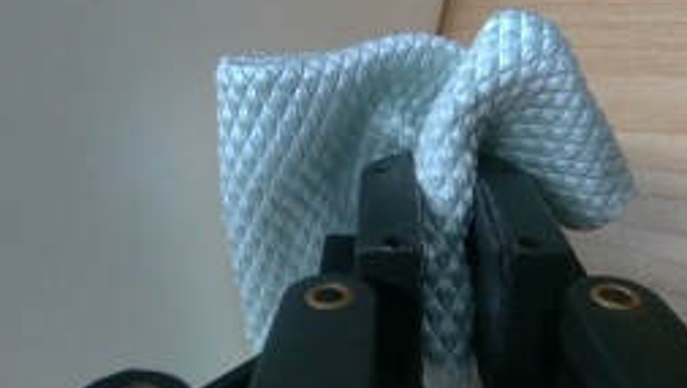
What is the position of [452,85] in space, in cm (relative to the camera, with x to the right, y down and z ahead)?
(1.7, -1.7, 9.1)

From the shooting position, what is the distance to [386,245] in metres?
0.08

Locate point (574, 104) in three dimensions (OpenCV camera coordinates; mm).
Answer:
(36, -14, 91)

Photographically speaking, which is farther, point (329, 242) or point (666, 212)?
point (666, 212)

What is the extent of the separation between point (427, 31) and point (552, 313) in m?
0.16

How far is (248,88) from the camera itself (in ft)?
0.30

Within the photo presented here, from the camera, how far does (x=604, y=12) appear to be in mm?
184

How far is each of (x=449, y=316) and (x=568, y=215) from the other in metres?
0.03

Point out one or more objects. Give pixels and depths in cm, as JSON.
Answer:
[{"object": "pale blue cloth", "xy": [348, 150], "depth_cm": 10.0}]

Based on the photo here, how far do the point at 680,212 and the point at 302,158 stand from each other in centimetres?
10.2

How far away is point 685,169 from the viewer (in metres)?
0.15

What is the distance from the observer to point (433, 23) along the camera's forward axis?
0.714 ft

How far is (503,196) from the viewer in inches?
3.40

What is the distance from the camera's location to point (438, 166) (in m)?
0.09

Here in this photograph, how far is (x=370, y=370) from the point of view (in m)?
0.06

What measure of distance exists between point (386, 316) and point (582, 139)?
0.145 feet

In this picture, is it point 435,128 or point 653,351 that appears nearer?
point 653,351

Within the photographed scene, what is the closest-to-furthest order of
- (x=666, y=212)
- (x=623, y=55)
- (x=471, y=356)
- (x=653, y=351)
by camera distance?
(x=653, y=351)
(x=471, y=356)
(x=666, y=212)
(x=623, y=55)
